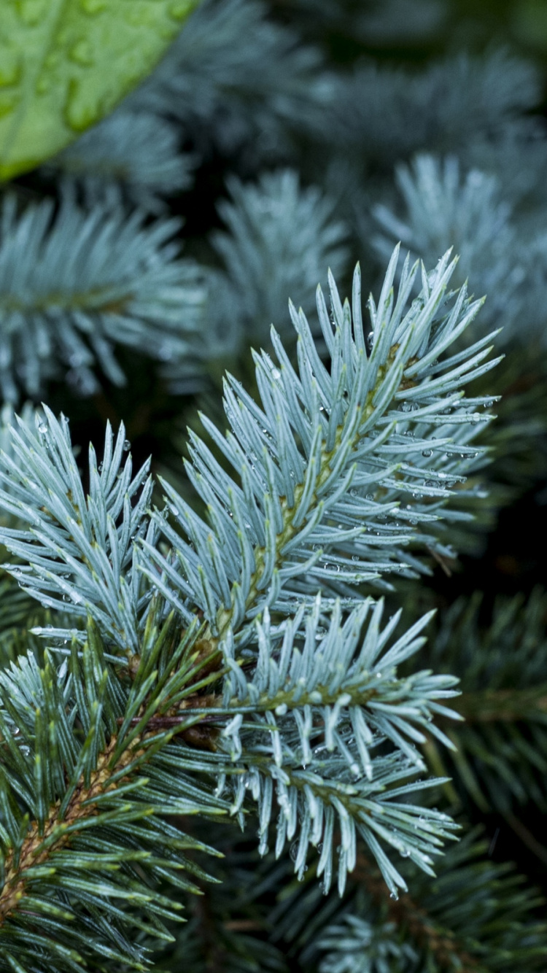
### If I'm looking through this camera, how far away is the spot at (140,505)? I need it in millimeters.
293 mm.

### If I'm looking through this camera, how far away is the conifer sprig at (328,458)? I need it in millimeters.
278 mm.

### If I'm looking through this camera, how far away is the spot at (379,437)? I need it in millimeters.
271 mm.

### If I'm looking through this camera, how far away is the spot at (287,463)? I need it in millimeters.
281 mm.

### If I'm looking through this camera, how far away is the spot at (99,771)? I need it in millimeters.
273 mm.

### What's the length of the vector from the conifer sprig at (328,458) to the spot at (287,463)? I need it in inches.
0.4 in.

